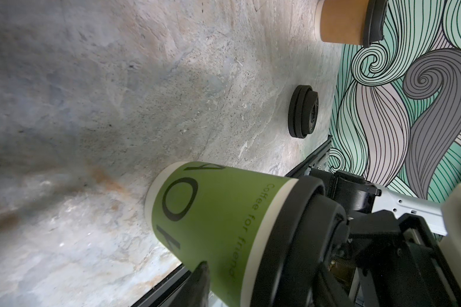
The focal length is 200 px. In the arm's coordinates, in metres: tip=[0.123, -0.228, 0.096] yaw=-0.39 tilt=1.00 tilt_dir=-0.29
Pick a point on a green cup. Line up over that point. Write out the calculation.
Green cup: pixel (211, 220)
Going straight down, the gripper lands at: (222, 253)
Error right in the image ≈ 0.005 m (measured in the arm's xy plane; from this camera angle, the point appears left of the landing spot)
Error up in the image ≈ 0.012 m
Image right, in the arm's axes = (cos(yaw), sin(yaw)) = (cos(-0.39), sin(-0.39)) = (0.925, -0.380)
Image up, in the arm's axes = (-sin(yaw), cos(yaw)) = (0.380, 0.925)
Move = error right × image right + error up × image up = 0.005 × (0.925, -0.380) + 0.012 × (0.380, 0.925) = (0.009, 0.009) m
New position = tip + move = (0.123, -0.228) + (0.009, 0.009) = (0.132, -0.219) m
Length of the move = √(0.009² + 0.009²) = 0.013 m
Lined up before moving (within 0.02 m)? 0.013 < 0.02, so yes
